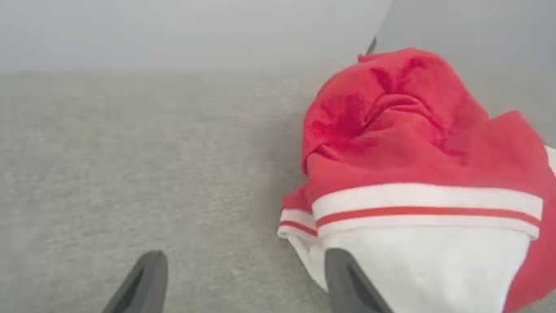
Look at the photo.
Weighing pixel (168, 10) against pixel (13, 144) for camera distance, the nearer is pixel (13, 144).
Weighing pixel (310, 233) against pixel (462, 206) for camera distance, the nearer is pixel (462, 206).
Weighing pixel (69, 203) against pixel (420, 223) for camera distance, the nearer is pixel (420, 223).
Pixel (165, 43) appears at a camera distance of 503 millimetres.
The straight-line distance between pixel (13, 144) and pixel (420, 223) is 237 millimetres.
